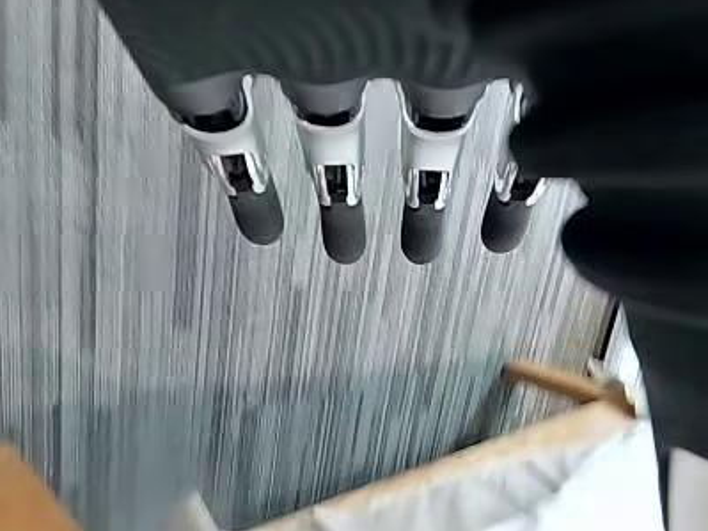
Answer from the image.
How much further from the camera does point (469, 427) appear to be than point (334, 182)?
a: 73.1 centimetres
b: 114.6 centimetres
Answer: b: 114.6 centimetres
